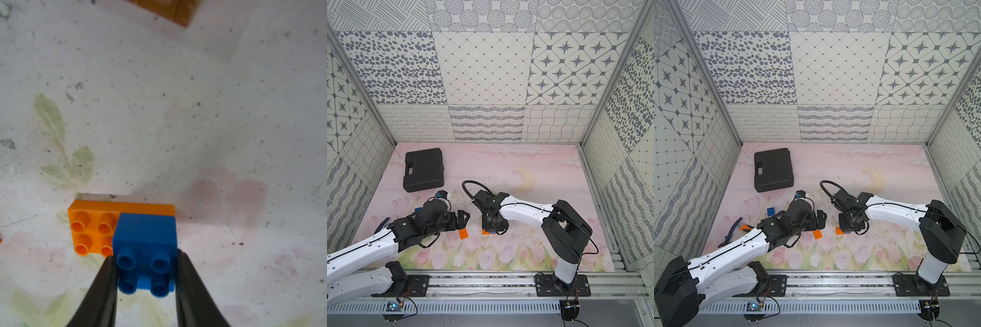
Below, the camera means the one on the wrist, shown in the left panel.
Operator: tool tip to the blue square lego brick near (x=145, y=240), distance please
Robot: 1.8 cm
